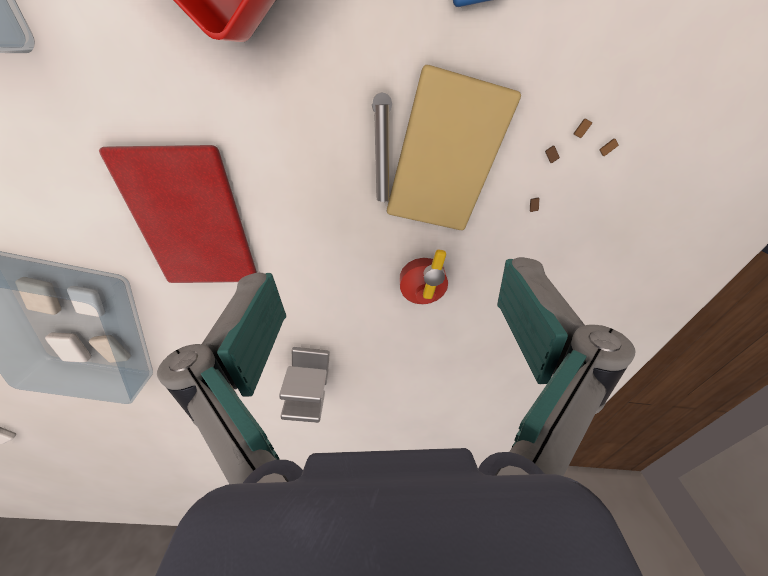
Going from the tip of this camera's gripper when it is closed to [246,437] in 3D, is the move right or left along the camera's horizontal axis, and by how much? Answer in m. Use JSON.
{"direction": "left", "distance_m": 0.034}

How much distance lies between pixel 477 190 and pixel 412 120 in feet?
0.274

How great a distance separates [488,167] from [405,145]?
0.245 feet

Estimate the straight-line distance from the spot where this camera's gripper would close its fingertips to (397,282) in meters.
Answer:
0.215

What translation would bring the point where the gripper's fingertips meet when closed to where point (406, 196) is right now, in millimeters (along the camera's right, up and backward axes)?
(18, 83, -147)

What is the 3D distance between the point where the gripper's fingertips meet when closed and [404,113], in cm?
18.2

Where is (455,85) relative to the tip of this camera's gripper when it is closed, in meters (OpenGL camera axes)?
(0.051, 0.152, -0.096)

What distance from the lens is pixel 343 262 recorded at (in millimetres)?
335

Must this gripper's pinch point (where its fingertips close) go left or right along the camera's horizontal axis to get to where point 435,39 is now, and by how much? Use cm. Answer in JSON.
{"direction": "right", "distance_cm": 3.5}

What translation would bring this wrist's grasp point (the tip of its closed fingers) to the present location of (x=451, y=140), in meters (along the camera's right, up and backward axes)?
(0.053, 0.121, -0.119)

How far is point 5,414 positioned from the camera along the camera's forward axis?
50.9 centimetres

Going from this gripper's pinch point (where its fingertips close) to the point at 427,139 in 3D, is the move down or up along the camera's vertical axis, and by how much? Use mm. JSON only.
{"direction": "up", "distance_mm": 122}

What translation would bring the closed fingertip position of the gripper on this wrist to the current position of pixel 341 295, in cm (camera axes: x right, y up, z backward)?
(-5.2, -0.9, -22.6)

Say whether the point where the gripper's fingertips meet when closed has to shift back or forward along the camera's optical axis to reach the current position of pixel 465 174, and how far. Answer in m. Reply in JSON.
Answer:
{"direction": "forward", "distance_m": 0.136}

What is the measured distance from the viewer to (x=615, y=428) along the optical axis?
1.942 m

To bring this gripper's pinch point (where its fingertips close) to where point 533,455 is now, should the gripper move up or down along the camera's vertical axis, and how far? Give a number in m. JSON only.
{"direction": "down", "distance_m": 0.039}

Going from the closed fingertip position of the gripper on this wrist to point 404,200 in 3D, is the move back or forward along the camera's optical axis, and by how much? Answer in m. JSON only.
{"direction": "forward", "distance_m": 0.149}

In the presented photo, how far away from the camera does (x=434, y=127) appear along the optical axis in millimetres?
250

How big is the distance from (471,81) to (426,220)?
0.114 m

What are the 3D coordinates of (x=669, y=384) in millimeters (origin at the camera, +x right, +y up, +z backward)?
(1538, -520, -1674)
